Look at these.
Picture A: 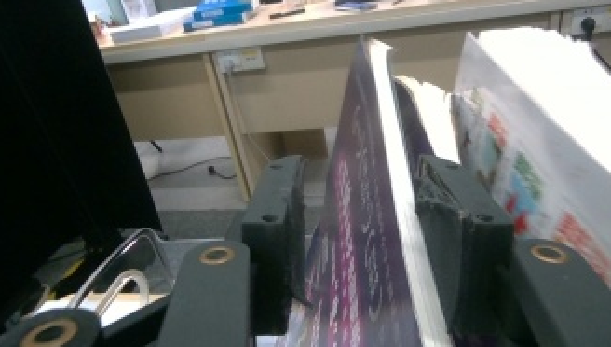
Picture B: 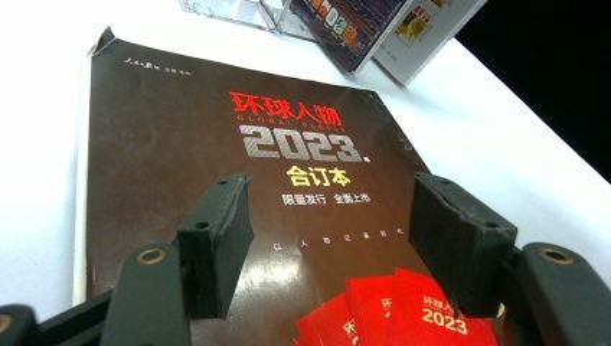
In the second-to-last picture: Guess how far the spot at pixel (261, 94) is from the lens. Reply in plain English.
5.1 ft, roughly.

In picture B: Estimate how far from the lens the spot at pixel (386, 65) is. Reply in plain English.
About 1.1 ft from the camera.

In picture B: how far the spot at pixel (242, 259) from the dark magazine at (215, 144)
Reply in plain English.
I'd say 0.3 ft.

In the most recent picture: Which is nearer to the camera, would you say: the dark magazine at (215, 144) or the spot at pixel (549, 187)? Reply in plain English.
Going with the dark magazine at (215, 144).

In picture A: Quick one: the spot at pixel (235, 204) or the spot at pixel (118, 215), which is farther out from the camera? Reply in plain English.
My answer is the spot at pixel (235, 204).

